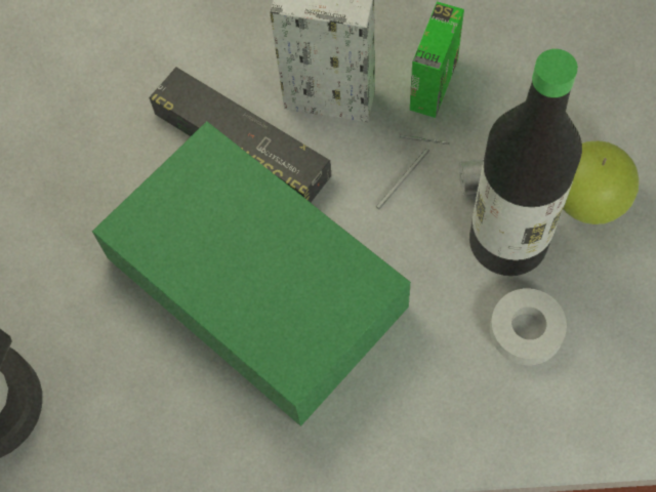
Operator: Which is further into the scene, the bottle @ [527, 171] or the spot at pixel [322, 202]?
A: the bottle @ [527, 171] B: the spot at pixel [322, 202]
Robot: B
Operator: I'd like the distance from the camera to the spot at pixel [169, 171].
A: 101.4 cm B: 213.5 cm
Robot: A
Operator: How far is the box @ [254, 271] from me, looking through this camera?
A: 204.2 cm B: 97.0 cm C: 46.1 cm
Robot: B
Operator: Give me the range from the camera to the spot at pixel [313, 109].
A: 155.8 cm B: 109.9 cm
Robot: B
